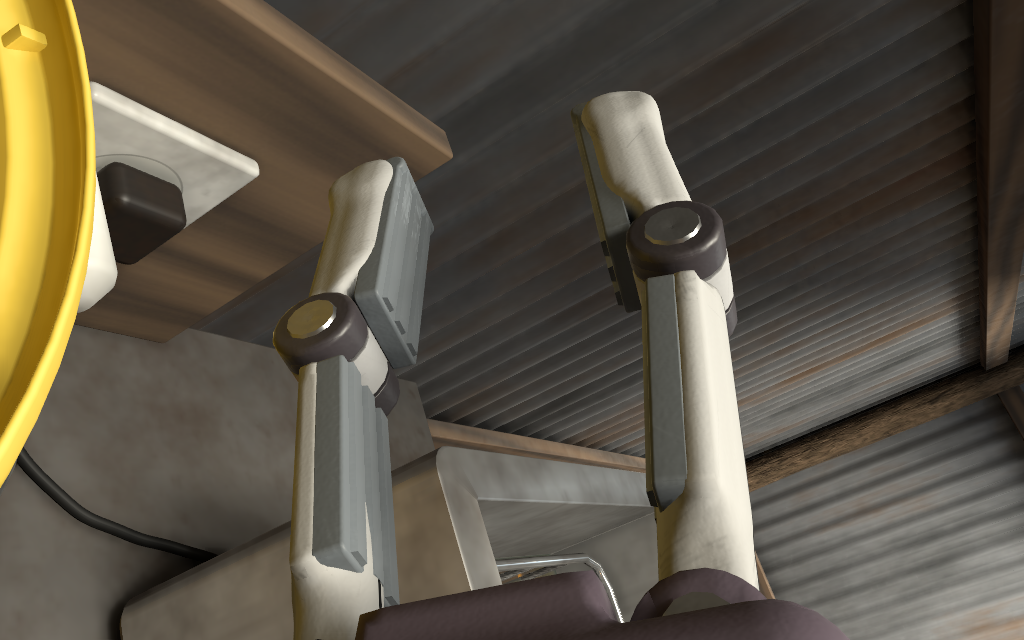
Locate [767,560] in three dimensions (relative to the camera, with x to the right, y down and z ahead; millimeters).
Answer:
(933, 879, 3039)

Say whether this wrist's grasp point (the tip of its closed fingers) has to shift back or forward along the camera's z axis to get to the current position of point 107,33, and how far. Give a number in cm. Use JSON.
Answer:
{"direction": "forward", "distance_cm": 16.2}

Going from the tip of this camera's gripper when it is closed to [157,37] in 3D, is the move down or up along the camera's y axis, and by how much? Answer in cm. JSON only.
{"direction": "up", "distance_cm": 8.6}

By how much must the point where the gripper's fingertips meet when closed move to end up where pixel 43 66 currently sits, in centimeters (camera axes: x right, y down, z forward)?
(-8.4, -3.1, 2.4)

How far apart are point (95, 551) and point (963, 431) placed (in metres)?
2.975

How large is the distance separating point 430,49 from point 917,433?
2.733m

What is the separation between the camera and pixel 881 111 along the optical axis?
0.995m

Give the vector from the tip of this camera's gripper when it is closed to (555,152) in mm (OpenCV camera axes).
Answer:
(46, -156, 724)

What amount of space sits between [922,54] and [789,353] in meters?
1.057

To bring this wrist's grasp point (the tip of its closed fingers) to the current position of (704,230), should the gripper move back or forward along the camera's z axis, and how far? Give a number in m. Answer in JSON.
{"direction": "back", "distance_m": 0.029}

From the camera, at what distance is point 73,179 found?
14.0 cm

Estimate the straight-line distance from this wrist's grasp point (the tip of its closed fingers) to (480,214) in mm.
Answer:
820

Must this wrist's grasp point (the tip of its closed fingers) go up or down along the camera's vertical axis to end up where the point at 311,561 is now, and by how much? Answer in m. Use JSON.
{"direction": "down", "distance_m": 0.039}

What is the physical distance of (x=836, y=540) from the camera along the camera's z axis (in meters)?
2.947

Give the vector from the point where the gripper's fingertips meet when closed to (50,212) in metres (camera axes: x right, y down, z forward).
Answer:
(-0.075, -0.003, 0.010)

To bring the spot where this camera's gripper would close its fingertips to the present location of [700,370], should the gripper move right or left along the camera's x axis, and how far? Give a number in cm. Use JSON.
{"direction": "right", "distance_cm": 2.1}

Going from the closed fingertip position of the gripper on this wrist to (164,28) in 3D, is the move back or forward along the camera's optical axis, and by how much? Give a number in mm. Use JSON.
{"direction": "forward", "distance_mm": 167}

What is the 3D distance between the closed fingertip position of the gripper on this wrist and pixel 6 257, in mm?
78

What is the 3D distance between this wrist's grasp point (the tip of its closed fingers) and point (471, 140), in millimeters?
685

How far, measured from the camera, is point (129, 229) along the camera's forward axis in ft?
1.107
